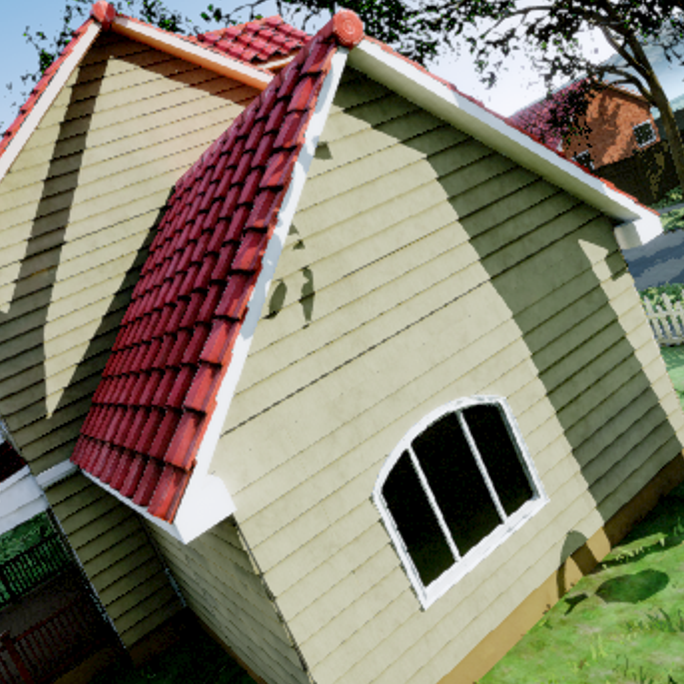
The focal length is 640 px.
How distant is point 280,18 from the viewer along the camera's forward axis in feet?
44.0

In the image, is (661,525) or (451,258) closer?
(451,258)

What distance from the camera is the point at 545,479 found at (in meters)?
7.41

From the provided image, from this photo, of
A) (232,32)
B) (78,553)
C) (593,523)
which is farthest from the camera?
(232,32)

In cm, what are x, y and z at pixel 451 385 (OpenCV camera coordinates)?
(112, 45, 682)

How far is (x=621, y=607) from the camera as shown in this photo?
22.8 feet

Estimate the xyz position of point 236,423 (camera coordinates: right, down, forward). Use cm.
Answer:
(-95, 71, 556)

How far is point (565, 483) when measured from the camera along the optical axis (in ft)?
24.8

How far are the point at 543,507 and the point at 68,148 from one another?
8.49 m

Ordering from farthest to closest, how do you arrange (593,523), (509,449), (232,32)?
(232,32) > (593,523) > (509,449)

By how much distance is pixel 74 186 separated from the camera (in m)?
9.69

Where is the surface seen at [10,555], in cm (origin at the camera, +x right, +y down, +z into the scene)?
(-1001, 640, 1859)

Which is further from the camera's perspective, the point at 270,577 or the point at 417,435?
the point at 417,435

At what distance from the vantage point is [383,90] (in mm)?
6677

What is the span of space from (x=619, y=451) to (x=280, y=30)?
10230mm

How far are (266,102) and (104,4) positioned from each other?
480 centimetres

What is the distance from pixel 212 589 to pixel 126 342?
349 centimetres

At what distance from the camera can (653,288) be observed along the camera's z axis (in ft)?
57.2

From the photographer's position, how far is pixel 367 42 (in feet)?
20.5

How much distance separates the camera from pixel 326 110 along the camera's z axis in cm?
594

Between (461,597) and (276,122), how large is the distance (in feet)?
17.1

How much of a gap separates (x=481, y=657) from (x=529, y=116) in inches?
1709

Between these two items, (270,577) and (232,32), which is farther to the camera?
(232,32)
